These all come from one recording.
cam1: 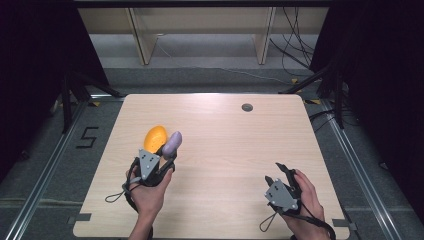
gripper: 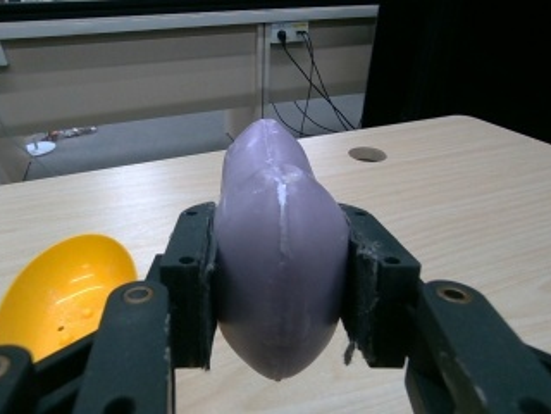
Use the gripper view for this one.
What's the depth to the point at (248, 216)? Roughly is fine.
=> Roughly 0.08m.
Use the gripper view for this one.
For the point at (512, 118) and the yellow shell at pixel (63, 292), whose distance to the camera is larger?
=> The point at (512, 118).
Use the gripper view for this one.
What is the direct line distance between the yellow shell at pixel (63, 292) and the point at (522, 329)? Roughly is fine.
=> Roughly 0.31m.
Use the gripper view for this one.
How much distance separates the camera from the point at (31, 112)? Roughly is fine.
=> Roughly 1.61m.
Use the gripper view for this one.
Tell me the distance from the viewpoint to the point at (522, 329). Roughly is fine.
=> Roughly 0.27m.
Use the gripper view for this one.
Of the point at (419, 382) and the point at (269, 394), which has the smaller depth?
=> The point at (419, 382).
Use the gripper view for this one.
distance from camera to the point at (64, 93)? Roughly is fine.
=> Roughly 1.61m.
